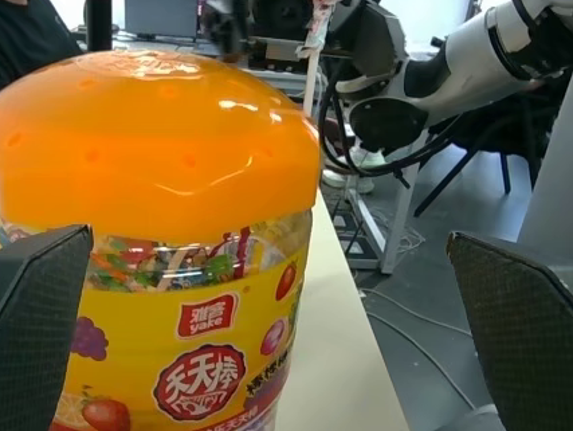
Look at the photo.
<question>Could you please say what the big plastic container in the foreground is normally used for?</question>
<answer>It is normally used for storing sweets.</answer>
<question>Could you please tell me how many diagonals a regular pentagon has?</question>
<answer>A regular pentagon has five diagonals.</answer>
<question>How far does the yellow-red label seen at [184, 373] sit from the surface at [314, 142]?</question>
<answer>8.4 centimeters</answer>
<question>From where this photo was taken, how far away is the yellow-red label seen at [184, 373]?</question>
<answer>15.9 centimeters</answer>
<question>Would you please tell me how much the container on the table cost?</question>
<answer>Sorry, the photo can't tell me that.</answer>
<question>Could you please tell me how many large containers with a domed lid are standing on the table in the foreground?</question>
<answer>Just one.</answer>
